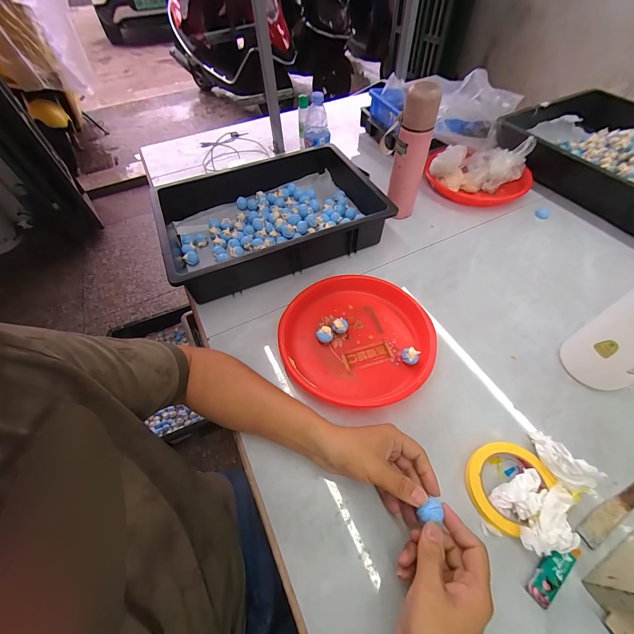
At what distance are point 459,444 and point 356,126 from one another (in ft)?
3.159

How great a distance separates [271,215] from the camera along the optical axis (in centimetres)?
65.0

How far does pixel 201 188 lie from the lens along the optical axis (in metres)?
0.674

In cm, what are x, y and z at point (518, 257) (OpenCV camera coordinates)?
(42.1, -12.4, 61.4)

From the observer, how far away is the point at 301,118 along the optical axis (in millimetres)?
817

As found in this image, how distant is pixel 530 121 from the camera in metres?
0.815

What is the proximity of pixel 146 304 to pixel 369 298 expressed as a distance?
1349mm

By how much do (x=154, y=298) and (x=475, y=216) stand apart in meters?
1.461

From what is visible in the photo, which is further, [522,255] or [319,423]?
[522,255]

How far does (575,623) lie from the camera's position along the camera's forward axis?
0.311m

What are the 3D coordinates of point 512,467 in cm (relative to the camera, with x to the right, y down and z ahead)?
(26.4, 20.4, 39.7)

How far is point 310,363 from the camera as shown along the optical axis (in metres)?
0.487

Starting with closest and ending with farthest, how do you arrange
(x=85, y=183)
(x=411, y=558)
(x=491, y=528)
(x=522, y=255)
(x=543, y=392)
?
(x=411, y=558)
(x=491, y=528)
(x=543, y=392)
(x=522, y=255)
(x=85, y=183)

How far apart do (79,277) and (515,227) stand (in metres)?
1.944

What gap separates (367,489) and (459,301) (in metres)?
0.370

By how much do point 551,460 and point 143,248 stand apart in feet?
6.500

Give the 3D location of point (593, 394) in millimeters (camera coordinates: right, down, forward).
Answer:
(421, 118, 447)

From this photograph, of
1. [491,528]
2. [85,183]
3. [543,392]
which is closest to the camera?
[491,528]

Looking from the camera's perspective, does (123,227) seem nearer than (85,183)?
Yes

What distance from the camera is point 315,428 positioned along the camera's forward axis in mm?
361

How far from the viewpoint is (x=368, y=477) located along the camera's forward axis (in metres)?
0.331

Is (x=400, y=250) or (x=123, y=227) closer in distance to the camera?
(x=400, y=250)

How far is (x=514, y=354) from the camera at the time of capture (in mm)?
492
